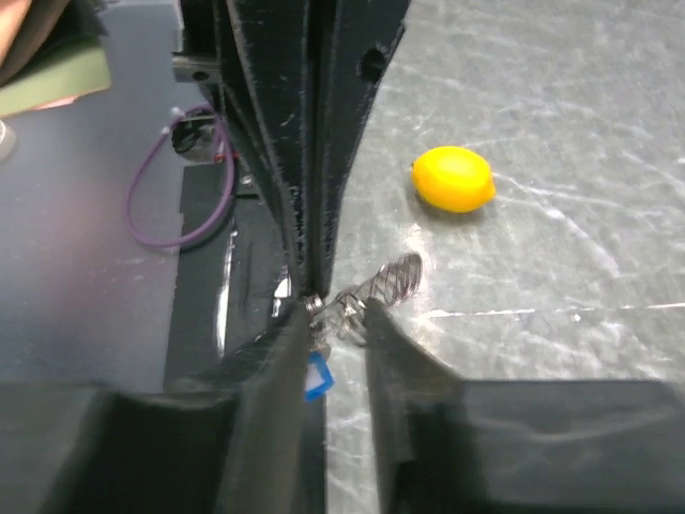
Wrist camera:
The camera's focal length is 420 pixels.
Operator: For a two-finger grasp, how wide is the yellow lemon at column 451, row 176 in mm? Leave out the unit.
Robot: 76
